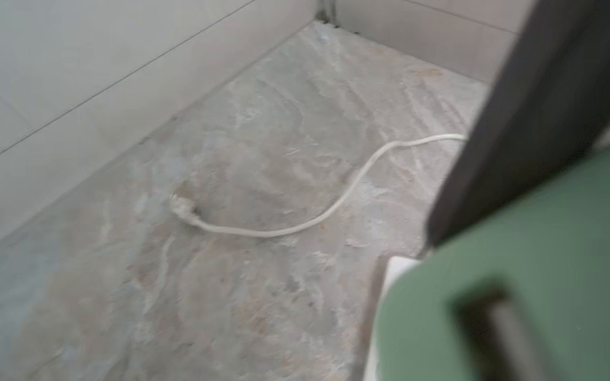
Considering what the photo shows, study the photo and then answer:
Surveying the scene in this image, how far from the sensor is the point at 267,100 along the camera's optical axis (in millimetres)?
539

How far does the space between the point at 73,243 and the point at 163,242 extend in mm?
105

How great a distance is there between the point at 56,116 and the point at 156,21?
16.8 centimetres

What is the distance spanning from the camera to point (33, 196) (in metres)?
0.497

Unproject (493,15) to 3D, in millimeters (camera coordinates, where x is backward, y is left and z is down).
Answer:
(-492, -289, -251)

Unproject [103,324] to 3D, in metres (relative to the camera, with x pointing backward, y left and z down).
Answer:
(-0.371, 0.194, 0.124)

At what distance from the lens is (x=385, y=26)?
0.636m

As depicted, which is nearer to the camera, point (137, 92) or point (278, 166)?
point (278, 166)

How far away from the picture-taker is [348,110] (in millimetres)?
500

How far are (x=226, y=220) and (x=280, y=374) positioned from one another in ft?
0.579

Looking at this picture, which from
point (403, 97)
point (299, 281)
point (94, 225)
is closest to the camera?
point (299, 281)

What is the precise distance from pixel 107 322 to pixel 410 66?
50.6 centimetres

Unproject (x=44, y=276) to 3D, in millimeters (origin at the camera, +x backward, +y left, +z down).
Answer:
(-417, 275, 88)

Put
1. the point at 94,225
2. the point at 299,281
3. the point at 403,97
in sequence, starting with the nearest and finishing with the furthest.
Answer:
the point at 299,281 < the point at 94,225 < the point at 403,97

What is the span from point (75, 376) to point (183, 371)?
0.100 m

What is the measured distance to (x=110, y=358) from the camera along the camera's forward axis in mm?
348

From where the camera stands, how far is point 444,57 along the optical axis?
0.589m

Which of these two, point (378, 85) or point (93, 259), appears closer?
point (93, 259)

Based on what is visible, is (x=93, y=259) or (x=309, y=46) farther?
(x=309, y=46)

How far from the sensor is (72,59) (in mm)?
462

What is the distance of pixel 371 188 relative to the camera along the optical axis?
0.412 m

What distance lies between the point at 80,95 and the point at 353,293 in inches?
16.32

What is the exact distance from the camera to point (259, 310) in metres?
0.348
